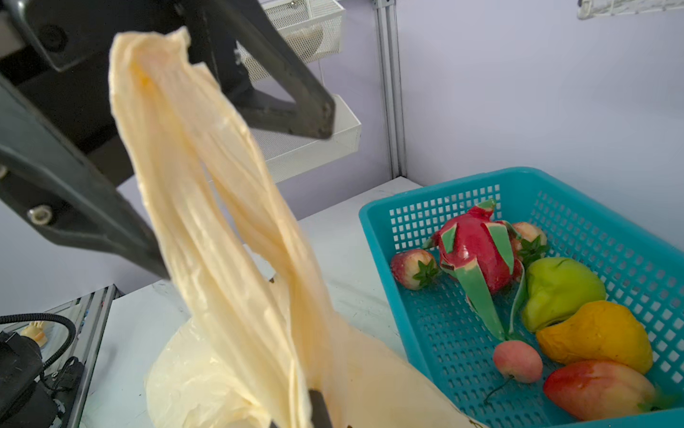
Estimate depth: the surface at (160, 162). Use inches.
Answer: around 2.7 inches
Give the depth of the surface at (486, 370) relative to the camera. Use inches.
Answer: around 14.7 inches
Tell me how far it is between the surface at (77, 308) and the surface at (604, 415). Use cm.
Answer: around 82.5 centimetres
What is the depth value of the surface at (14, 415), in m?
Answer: around 0.322 metres
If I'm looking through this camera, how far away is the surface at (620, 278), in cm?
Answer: around 38.3 centimetres
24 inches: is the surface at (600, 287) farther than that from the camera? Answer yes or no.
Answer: no
